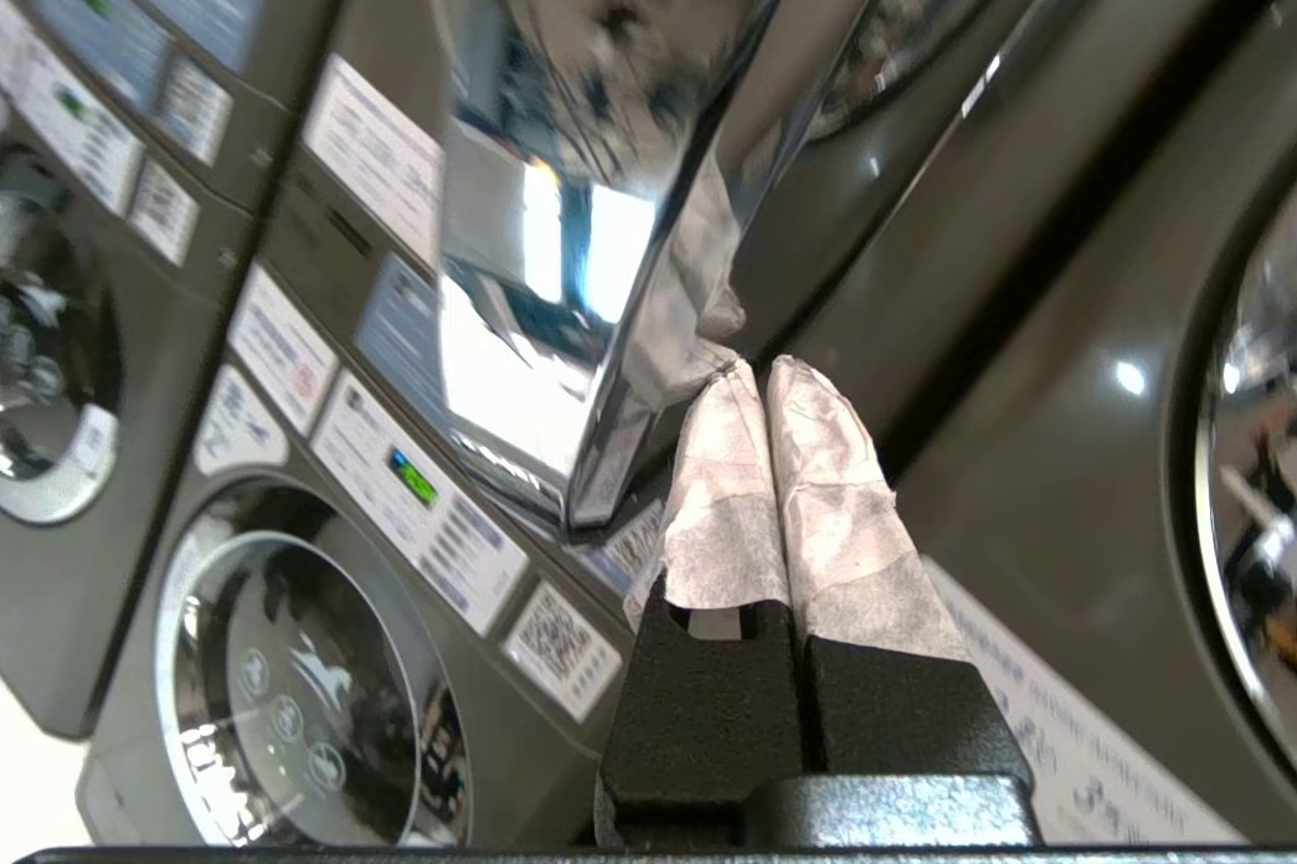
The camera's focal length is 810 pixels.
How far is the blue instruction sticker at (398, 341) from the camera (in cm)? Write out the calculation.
True size ≈ 13.1 cm
Edge pixels: (393, 253), (402, 394)
Size in pixels = sqrt((402 - 393)^2 + (394 - 253)^2) = 141 px
Distance = focal length * true size / size in pixels = 810 * 13.1 / 141 = 75.3 cm
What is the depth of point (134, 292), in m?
1.004
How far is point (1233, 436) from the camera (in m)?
0.416
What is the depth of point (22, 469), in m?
1.185
